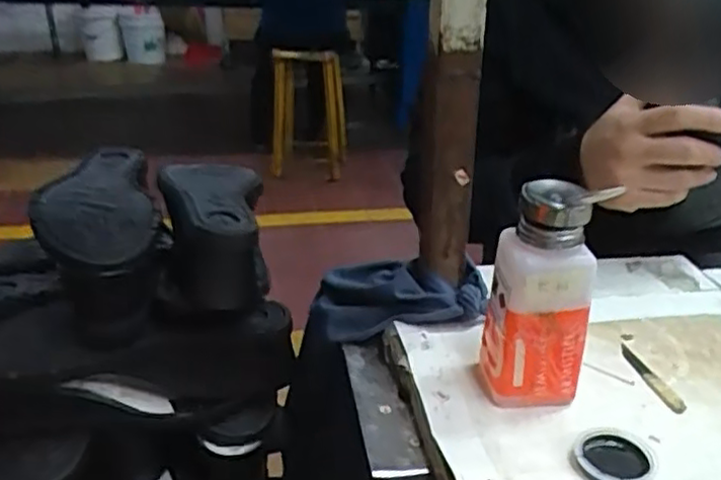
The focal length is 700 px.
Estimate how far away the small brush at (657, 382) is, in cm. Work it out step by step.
Edge pixels: (620, 344), (683, 413)
Physical size parallel to the image plane ≈ 6.4 cm
Size in the image = sqrt((683 - 620)^2 + (413 - 344)^2) = 93 px
Distance from the camera = focal length * physical size / size in the image = 700 * 6.4 / 93 = 48.2 cm
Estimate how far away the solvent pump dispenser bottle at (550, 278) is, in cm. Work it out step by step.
Edge pixels: (566, 181), (514, 407)
Physical size parallel to the image plane ≈ 14.1 cm
Size in the image = sqrt((566 - 514)^2 + (407 - 181)^2) = 232 px
Distance from the camera = focal length * physical size / size in the image = 700 * 14.1 / 232 = 42.5 cm
